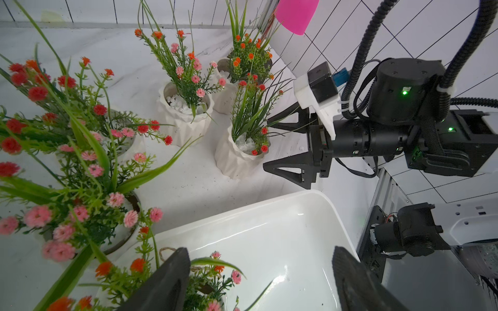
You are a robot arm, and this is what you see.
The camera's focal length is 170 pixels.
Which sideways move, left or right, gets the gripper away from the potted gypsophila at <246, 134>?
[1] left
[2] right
2
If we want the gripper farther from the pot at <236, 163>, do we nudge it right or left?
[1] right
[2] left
1
